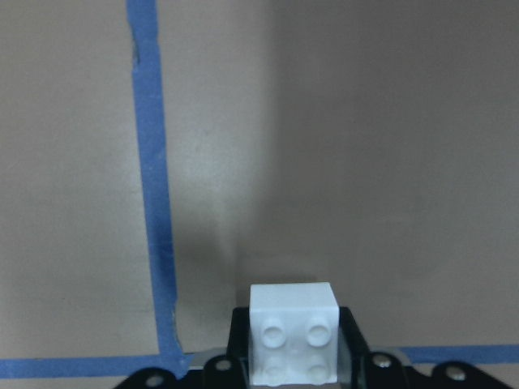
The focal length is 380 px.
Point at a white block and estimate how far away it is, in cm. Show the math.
Position in the image: (294, 316)
Endpoints: (251, 334), (336, 334)
Apparent size = 336 − 251 = 85 px
True size ≈ 3.0 cm
Distance = focal length × true size ÷ apparent size = 380 × 3.0 ÷ 85 = 13.4 cm
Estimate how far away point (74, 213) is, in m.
0.147
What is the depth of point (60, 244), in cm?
15.0
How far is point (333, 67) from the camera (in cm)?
13.5
